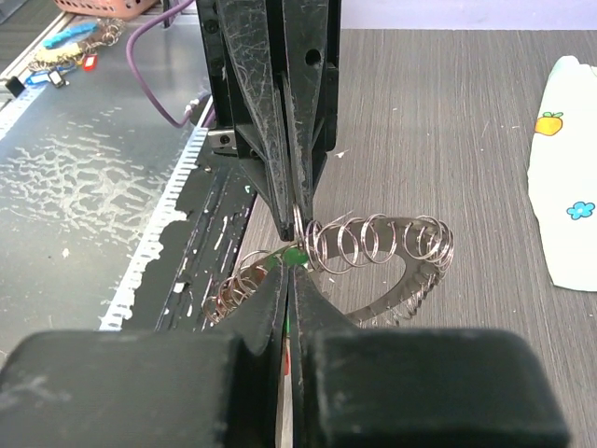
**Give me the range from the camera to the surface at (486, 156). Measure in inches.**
It's about 19.0 in away.

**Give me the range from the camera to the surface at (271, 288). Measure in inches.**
It's about 4.5 in away.

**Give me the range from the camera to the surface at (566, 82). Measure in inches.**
It's about 20.1 in away.

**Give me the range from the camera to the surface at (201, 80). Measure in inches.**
It's about 25.1 in away.

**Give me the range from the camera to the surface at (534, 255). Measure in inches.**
It's about 15.8 in away.

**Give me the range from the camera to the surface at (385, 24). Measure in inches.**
It's about 26.7 in away.

